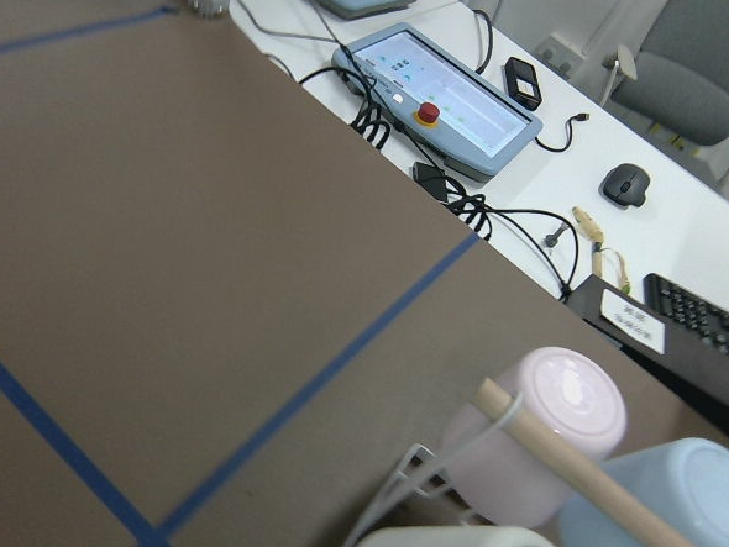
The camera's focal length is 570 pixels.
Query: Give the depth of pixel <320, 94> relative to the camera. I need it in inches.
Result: 31.6 in
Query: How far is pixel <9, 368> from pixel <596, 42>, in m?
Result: 2.342 m
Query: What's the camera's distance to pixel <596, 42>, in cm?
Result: 218.7 cm
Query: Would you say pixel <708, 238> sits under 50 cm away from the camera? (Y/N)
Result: N
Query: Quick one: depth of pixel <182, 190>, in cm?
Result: 47.6 cm
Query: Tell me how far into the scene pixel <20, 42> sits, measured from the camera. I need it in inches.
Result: 20.1 in
